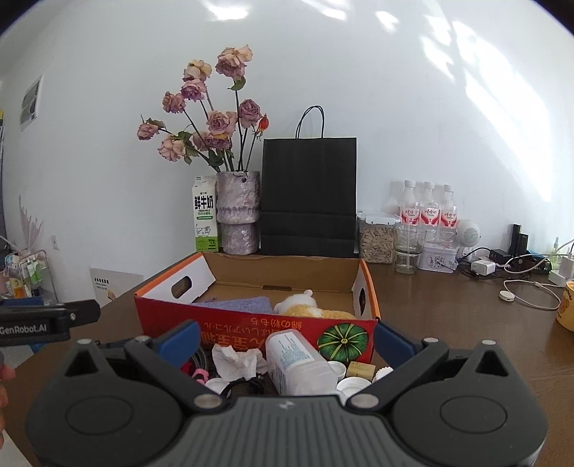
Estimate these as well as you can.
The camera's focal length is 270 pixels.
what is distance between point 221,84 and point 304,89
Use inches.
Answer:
roughly 11.0 inches
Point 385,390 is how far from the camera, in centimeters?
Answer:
6.0 centimeters, roughly.
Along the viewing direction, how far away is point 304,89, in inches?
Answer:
The camera is 26.8 inches from point 304,89.
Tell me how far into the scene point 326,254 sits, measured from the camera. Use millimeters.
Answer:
Roughly 698 millimeters from the viewpoint.
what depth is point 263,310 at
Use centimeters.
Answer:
Looks like 42.9 centimeters.
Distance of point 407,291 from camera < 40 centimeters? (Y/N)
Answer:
N
